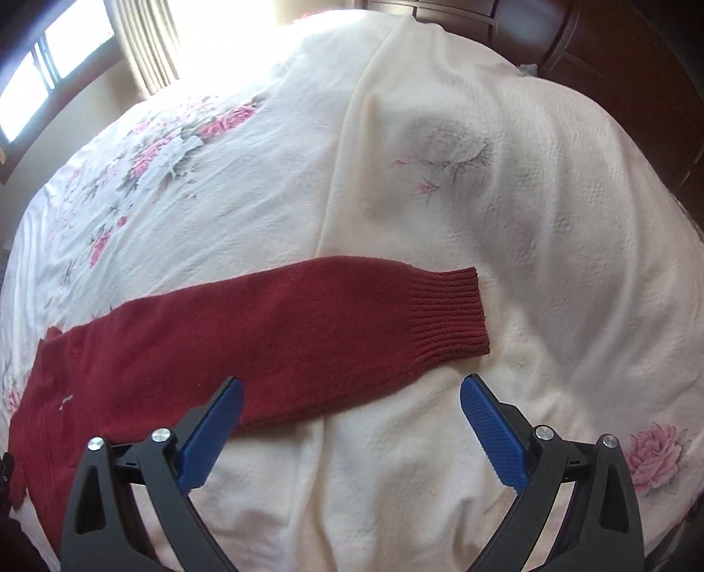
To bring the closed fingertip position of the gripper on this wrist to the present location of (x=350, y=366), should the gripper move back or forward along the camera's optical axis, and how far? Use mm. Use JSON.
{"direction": "forward", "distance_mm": 66}

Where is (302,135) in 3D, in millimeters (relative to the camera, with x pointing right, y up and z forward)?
(-70, 229, 323)

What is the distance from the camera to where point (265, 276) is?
0.237 metres

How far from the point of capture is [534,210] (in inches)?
7.15

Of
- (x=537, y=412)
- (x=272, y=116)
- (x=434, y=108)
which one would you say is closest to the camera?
(x=537, y=412)

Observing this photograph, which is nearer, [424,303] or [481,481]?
[481,481]

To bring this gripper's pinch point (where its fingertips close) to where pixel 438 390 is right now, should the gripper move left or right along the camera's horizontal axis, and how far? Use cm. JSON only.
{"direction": "right", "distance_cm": 6.3}

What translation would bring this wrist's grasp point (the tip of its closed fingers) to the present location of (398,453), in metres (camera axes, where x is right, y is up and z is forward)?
(0.031, -0.071, 0.037)

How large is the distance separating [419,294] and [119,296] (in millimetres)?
359

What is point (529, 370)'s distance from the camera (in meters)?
0.185

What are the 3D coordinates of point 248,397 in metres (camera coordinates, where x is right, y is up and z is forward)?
(-0.081, -0.076, 0.191)

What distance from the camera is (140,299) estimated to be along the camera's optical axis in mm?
237

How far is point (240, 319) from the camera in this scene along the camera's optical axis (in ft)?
0.718

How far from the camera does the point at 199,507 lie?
15.0 centimetres

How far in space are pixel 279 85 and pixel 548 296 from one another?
0.607 m

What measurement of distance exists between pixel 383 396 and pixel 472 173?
20.5cm

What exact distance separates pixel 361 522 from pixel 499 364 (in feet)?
0.522

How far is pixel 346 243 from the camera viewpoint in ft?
0.768

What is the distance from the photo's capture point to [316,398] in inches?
7.31

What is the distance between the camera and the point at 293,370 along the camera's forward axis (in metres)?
0.197

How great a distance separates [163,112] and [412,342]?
0.952 meters

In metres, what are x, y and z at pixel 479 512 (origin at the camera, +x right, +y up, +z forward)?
(0.091, -0.152, 0.132)

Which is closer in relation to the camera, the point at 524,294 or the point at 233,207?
the point at 524,294

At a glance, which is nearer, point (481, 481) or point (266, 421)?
point (481, 481)

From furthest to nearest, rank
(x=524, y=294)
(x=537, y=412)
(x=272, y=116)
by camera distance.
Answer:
1. (x=272, y=116)
2. (x=524, y=294)
3. (x=537, y=412)

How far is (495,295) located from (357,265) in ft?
0.400

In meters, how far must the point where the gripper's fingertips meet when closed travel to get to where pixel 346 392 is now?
0.066
